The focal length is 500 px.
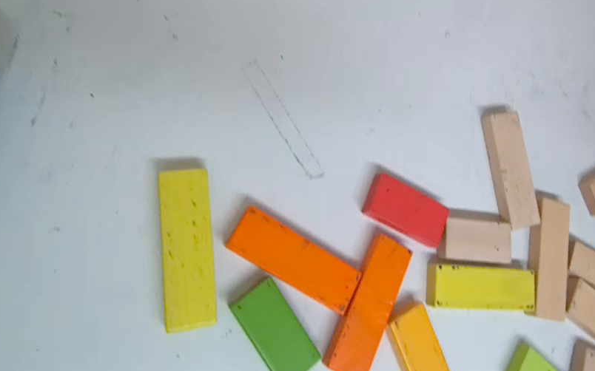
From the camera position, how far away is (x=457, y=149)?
38.2 centimetres

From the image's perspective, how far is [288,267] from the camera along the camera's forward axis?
1.080 feet

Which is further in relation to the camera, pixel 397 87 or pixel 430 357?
pixel 397 87

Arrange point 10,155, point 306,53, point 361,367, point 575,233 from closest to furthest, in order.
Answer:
point 10,155 → point 361,367 → point 306,53 → point 575,233

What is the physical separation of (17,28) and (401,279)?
0.930ft

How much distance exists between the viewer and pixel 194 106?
1.109 feet

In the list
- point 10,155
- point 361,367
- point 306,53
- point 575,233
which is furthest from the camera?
point 575,233

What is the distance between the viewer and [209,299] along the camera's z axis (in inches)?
12.49

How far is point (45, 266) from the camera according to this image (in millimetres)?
313

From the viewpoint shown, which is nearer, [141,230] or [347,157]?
[141,230]

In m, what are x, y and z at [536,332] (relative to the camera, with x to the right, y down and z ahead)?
(0.192, 0.111, 0.383)

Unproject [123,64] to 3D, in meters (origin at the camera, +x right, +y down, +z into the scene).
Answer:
(-0.107, -0.073, 0.330)

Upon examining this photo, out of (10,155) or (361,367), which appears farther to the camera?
(361,367)

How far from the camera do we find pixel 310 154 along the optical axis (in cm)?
35.2

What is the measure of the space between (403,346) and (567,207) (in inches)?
7.02

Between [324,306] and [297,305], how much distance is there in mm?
18

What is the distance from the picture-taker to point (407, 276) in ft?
1.185

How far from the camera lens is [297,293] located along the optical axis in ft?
1.120

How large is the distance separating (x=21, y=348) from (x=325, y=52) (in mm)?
248

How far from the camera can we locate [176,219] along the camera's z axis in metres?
0.318

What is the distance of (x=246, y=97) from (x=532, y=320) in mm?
276

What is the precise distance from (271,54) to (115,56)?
0.099m

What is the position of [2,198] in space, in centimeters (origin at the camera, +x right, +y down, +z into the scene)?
(-16.2, 0.5, 31.1)
